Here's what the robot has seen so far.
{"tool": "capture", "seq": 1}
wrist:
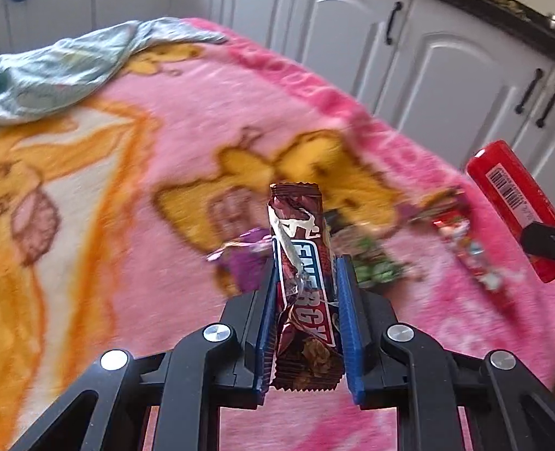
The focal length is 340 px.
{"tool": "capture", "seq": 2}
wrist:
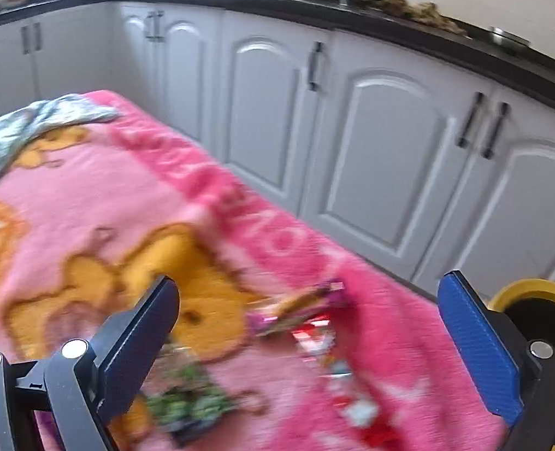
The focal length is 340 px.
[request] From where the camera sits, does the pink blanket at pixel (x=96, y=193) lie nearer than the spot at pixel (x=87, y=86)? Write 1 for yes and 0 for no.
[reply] 1
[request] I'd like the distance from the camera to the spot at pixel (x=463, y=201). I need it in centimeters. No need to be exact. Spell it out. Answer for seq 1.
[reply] Thirty centimetres.
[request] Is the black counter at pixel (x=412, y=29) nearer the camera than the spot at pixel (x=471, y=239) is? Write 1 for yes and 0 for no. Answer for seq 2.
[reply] 1
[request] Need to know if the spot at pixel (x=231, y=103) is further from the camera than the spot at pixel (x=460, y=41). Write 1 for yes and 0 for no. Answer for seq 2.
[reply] 1
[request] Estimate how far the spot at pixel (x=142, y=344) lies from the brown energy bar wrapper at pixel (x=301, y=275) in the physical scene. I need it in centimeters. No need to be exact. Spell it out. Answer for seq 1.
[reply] Thirteen centimetres.
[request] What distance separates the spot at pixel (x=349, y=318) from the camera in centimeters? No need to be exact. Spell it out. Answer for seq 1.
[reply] Nine centimetres.
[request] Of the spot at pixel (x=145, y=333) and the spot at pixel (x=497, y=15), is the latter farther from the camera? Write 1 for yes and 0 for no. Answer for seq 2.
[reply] 1
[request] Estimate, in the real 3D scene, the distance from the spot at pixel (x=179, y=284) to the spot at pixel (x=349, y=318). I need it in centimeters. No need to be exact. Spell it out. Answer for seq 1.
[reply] Sixteen centimetres.
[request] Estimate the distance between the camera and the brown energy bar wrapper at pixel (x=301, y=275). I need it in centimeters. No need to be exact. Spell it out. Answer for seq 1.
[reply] Eleven centimetres.
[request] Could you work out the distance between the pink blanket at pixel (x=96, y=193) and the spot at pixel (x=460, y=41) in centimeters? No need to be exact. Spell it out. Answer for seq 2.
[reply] Sixty-eight centimetres.
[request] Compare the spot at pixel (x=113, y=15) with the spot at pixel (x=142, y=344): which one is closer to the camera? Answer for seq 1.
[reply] The spot at pixel (x=142, y=344).
